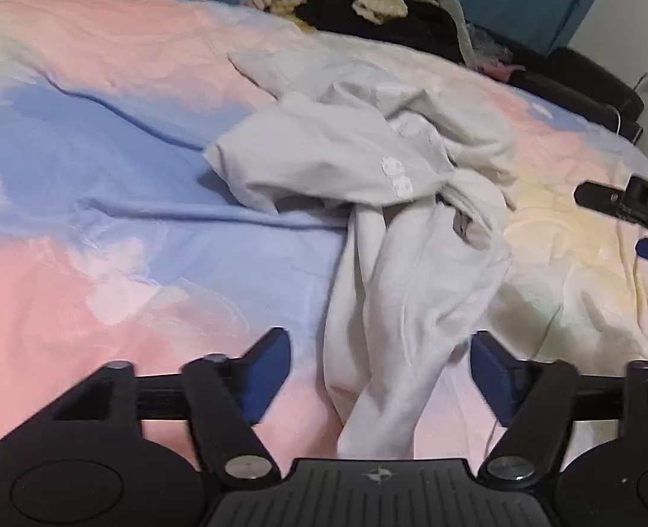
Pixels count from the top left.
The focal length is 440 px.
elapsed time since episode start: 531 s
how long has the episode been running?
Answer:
531 s
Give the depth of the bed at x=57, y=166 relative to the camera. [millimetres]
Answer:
270 millimeters, roughly.
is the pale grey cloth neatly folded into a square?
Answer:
No, it's crumpled and bunched up.
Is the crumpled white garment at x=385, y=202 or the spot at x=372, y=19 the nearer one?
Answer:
I'd say the crumpled white garment at x=385, y=202.
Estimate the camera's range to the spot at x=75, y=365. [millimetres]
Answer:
Roughly 184 millimeters.
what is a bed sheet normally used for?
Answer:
It's used to cover a mattress so someone can sleep on it.
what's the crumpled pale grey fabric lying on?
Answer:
It's lying on a bed covered with a multicoloured pastel sheet.
